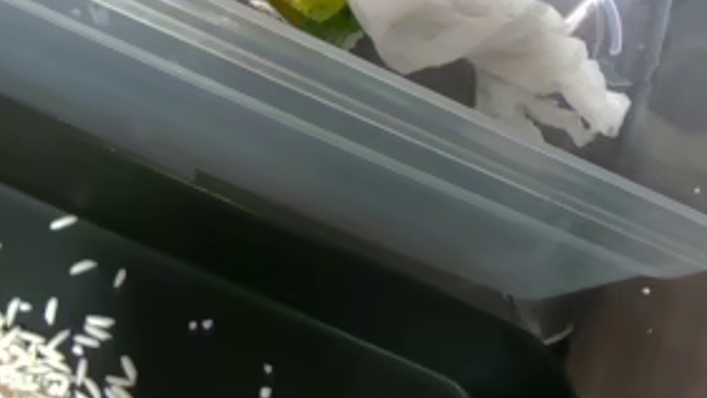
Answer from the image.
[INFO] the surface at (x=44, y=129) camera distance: 0.19 meters
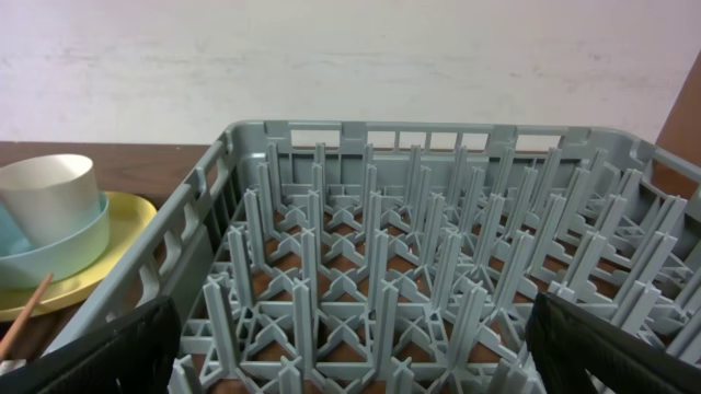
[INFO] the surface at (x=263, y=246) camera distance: 0.34 meters
